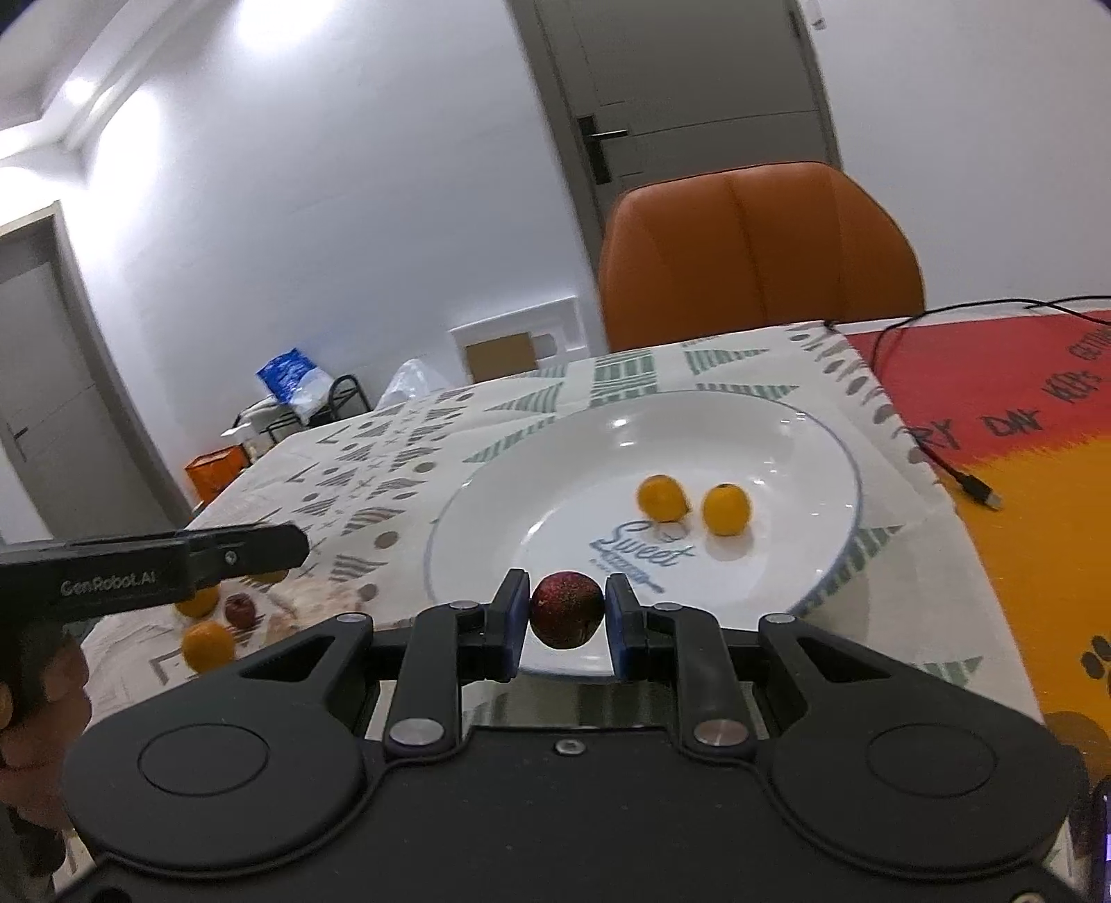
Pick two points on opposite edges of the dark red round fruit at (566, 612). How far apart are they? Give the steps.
Real size ≈ 1.9 cm
Edge pixels: (566, 571), (566, 649)
Size in the image = 649 − 571 = 78 px
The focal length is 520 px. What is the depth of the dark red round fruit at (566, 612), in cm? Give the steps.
Distance = focal length × real size ÷ size in the image = 520 × 1.9 ÷ 78 = 12.7 cm
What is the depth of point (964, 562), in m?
0.169
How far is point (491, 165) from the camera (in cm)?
147.5
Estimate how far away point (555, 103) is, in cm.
134.1
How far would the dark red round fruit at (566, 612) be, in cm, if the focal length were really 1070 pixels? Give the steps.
Distance = focal length × real size ÷ size in the image = 1070 × 1.9 ÷ 78 = 26.1 cm
